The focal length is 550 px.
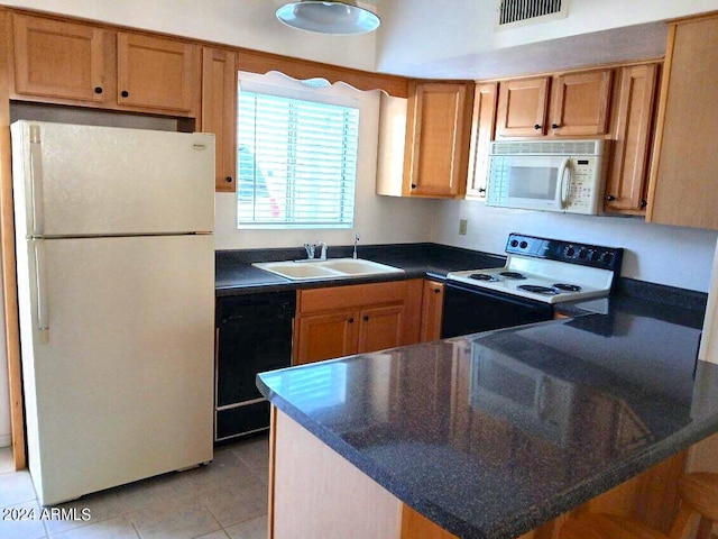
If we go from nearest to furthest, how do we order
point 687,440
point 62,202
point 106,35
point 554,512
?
1. point 554,512
2. point 687,440
3. point 62,202
4. point 106,35

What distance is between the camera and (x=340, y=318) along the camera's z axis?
324 cm

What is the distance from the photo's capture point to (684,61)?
7.30ft

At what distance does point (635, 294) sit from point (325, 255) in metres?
1.91

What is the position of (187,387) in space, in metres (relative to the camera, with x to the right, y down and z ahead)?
(-0.81, 0.56, 2.61)

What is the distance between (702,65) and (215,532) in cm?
270

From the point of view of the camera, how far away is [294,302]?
302cm

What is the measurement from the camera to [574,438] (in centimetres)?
124

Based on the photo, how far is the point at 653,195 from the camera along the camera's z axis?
2.39 metres

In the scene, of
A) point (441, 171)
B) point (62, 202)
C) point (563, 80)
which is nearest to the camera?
point (62, 202)

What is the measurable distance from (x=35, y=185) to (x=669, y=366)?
2.35m

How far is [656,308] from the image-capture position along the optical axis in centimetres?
283

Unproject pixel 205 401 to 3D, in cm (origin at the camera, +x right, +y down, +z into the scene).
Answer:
(-74, 64, 268)

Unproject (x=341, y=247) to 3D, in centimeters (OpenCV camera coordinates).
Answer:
(-12, -15, 389)

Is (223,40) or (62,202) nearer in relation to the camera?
(62,202)

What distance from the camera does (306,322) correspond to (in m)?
3.10

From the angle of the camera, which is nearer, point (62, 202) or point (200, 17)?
point (62, 202)

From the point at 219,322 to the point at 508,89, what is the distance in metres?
2.16

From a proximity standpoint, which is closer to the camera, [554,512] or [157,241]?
[554,512]

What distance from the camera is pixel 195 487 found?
2584 mm

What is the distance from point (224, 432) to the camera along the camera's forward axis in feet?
9.57

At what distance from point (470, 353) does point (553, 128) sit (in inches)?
70.9

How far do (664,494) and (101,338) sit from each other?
2.21 meters
